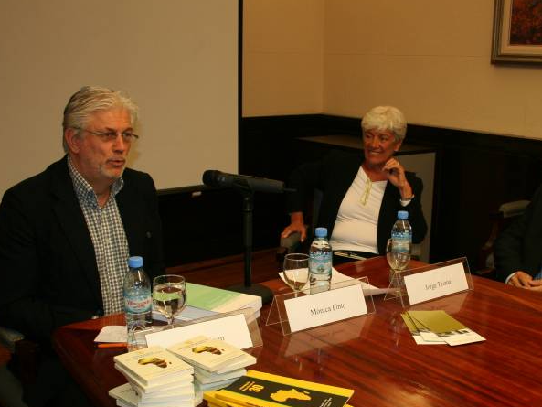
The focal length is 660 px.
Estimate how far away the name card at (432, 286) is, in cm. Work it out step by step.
Endpoints: (405, 291), (467, 274)
True size ~ 21.1 cm
Size in the image = sqrt((467 - 405)**2 + (291 - 274)**2) = 64 px
Depth = focal length * true size / size in the image = 660 * 21.1 / 64 = 217.6 cm
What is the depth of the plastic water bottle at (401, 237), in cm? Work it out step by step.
Endpoints: (402, 210), (397, 272)
True size ~ 20.8 cm
Size in the image = sqrt((402 - 397)**2 + (272 - 210)**2) = 62 px
Depth = focal length * true size / size in the image = 660 * 20.8 / 62 = 221.4 cm
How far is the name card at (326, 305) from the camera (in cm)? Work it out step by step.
Endpoints: (286, 317), (365, 299)
True size ~ 23.1 cm
Size in the image = sqrt((365 - 286)**2 + (317 - 299)**2) = 81 px
Depth = focal length * true size / size in the image = 660 * 23.1 / 81 = 188.2 cm
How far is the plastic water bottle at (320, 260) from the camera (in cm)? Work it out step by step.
Endpoints: (320, 227), (320, 291)
True size ~ 20.2 cm
Size in the image = 291 - 227 = 64 px
Depth = focal length * true size / size in the image = 660 * 20.2 / 64 = 208.3 cm
